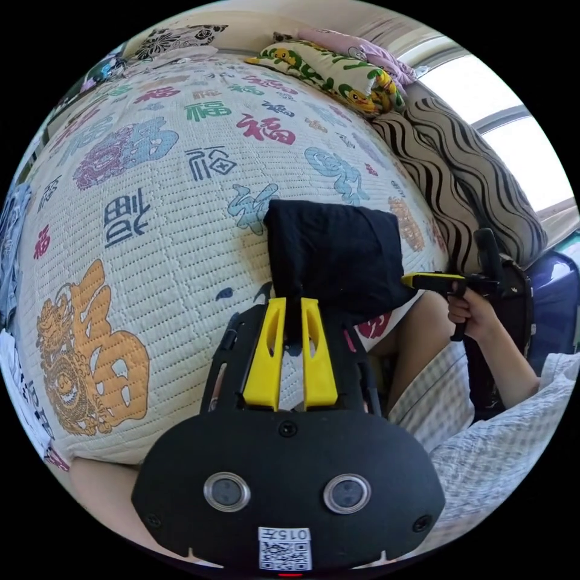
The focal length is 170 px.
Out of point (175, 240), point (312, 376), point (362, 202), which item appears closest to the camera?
point (312, 376)

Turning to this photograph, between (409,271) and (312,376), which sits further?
(409,271)

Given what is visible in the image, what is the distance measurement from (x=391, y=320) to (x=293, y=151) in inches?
13.38

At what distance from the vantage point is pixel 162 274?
0.130m

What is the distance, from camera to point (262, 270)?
0.176 m

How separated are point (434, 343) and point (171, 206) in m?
0.476

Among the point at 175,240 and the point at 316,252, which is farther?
the point at 316,252

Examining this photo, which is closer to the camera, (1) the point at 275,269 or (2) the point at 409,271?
(1) the point at 275,269

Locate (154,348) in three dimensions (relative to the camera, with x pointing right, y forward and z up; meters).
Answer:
(-0.124, 0.119, -0.048)

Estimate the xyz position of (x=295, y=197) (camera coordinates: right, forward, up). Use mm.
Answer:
(5, 209, 134)

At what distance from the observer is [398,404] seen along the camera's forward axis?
0.241 meters

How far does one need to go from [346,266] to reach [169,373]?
21.1 cm

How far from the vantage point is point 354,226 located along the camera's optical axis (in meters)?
0.189

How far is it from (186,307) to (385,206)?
0.418 meters

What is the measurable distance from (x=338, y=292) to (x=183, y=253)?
0.555ft

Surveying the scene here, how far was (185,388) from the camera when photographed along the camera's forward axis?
123 mm

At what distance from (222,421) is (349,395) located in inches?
1.96

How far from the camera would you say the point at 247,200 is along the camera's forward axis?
7.01 inches

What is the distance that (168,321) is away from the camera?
0.422 feet

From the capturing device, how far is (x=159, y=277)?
12.9 centimetres

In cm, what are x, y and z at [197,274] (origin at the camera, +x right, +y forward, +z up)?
(-9.0, 14.6, 2.0)

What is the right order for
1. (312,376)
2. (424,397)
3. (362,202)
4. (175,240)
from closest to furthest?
(312,376), (175,240), (424,397), (362,202)

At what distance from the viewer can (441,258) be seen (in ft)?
1.602
